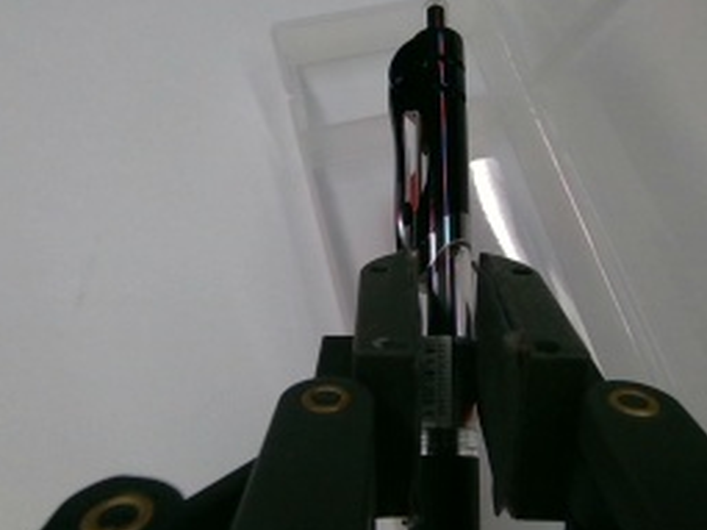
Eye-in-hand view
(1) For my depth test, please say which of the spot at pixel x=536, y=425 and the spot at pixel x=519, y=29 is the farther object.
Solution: The spot at pixel x=519, y=29, I'd say.
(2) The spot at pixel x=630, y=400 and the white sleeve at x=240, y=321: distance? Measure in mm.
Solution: I don't see a white sleeve.
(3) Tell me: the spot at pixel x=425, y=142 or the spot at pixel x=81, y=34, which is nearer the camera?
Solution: The spot at pixel x=425, y=142 is nearer the lens.
